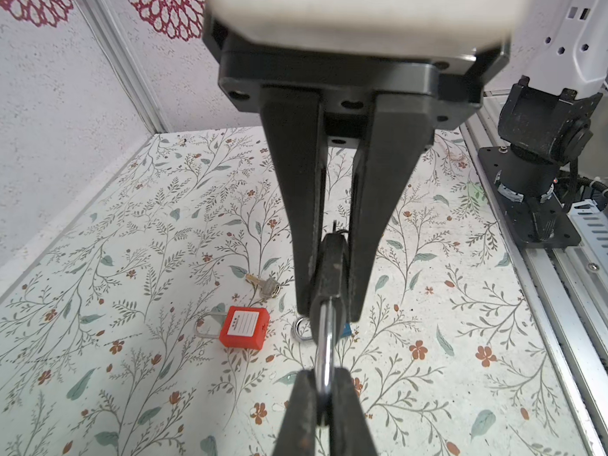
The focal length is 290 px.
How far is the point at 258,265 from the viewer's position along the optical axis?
41.4 cm

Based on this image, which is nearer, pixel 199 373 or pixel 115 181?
pixel 199 373

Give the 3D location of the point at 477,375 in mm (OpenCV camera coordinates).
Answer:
(166, 131, 272)

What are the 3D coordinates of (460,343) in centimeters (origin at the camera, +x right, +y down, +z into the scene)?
(16.1, 11.1, 29.3)

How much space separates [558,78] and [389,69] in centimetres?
32.6

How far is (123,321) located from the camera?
15.65 inches

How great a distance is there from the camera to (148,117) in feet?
2.545

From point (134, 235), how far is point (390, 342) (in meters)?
0.434

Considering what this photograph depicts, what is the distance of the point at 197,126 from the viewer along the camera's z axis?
0.797 metres

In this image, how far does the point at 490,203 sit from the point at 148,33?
75.5 centimetres

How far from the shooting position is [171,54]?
2.217 feet

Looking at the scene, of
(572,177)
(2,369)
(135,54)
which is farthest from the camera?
(135,54)

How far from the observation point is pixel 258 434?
0.280 metres

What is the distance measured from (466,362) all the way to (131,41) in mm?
844

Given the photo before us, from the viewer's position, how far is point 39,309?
438 mm

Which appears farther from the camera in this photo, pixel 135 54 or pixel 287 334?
pixel 135 54

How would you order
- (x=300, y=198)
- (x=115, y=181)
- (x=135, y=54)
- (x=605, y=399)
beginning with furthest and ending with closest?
(x=135, y=54) → (x=115, y=181) → (x=605, y=399) → (x=300, y=198)

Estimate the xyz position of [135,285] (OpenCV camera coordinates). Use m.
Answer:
(-0.236, 0.075, 0.434)

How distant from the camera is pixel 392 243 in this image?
393 millimetres

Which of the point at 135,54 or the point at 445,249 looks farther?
the point at 135,54

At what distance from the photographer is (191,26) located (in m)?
0.629

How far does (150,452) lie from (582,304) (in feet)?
1.484

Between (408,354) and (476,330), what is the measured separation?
0.077m
